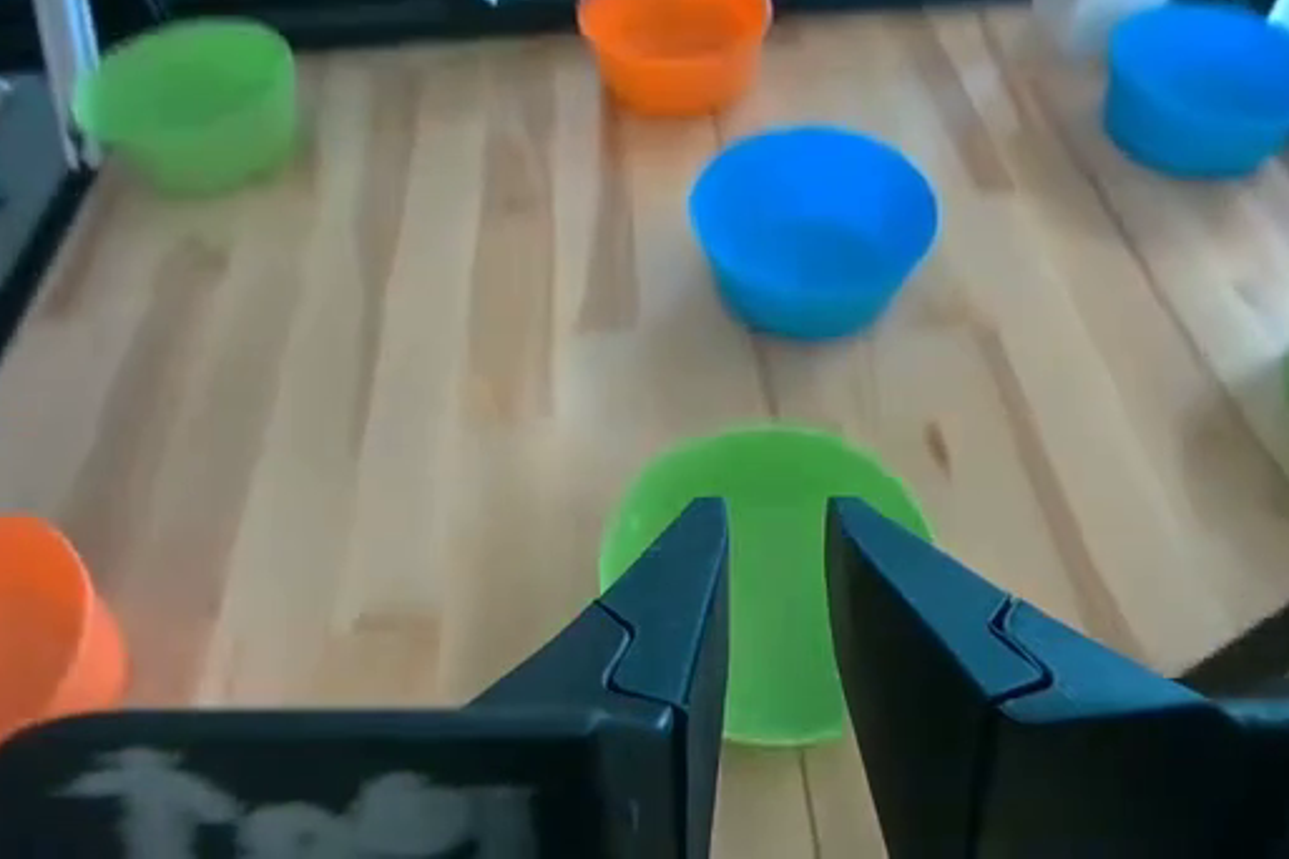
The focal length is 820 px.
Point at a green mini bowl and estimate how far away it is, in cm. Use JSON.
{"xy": [187, 94], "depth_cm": 50.3}
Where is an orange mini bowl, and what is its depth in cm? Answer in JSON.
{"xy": [674, 18], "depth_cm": 54.3}
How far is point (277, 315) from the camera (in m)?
0.419
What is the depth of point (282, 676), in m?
0.309
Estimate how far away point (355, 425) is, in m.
0.377
